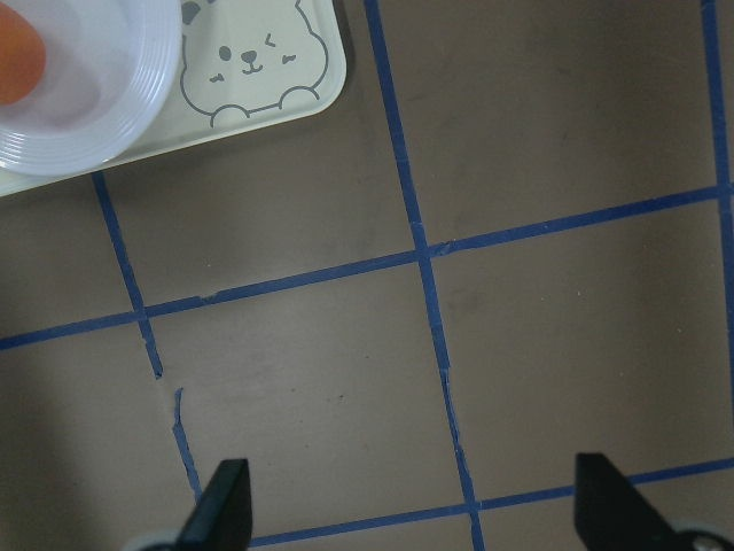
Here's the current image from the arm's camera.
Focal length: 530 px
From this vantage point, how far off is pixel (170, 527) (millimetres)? Its depth is about 499 mm.
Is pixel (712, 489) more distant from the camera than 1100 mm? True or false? False.
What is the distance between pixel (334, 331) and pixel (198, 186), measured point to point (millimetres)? Straight line: 161 mm.
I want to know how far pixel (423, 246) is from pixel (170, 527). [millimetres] roughly 354 mm
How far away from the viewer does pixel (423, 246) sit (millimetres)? Close to 432 mm.
